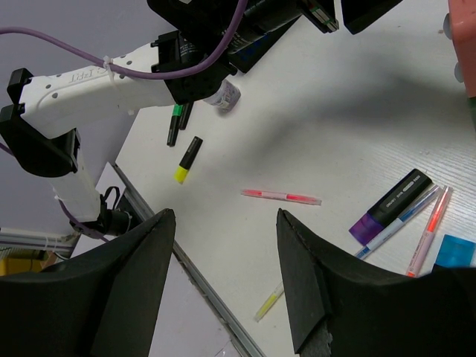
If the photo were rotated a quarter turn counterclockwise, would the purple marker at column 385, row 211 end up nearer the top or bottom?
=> top
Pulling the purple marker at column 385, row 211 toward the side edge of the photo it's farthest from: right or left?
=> left
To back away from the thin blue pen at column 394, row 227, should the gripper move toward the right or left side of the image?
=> left
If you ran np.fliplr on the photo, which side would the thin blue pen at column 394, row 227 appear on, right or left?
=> left
